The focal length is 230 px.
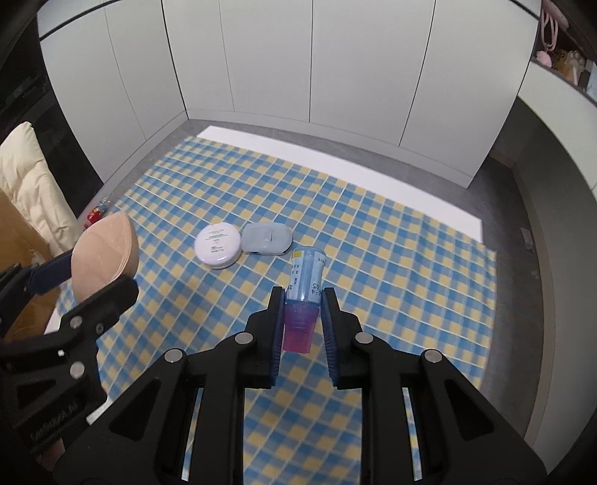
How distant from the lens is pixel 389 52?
639 millimetres

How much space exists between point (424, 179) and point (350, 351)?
1.143 meters

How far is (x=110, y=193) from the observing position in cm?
96.0

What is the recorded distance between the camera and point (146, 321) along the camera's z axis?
0.680 ft

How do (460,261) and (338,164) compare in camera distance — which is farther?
(338,164)

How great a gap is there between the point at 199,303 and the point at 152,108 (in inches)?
54.31

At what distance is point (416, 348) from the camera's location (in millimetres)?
196

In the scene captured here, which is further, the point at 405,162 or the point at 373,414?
the point at 405,162

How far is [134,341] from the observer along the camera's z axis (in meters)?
0.192

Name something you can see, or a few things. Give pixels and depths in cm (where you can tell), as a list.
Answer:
- pale grey-blue case (267, 238): 25.6 cm
- white round compact (217, 244): 24.5 cm
- cream chair cushion (30, 194)
- small tube (304, 295): 11.1 cm

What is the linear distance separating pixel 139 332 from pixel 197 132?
1.329 metres

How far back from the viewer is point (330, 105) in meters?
0.961

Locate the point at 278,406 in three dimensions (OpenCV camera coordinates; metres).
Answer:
(-0.020, 0.159, 0.169)

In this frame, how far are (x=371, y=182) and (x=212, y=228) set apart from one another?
0.752 ft

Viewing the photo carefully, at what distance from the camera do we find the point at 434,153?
0.923m

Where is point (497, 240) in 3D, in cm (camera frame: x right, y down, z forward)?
(95.7, 2.7, 80.4)

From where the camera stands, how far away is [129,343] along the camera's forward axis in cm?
18.9

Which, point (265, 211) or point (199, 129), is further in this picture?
point (199, 129)
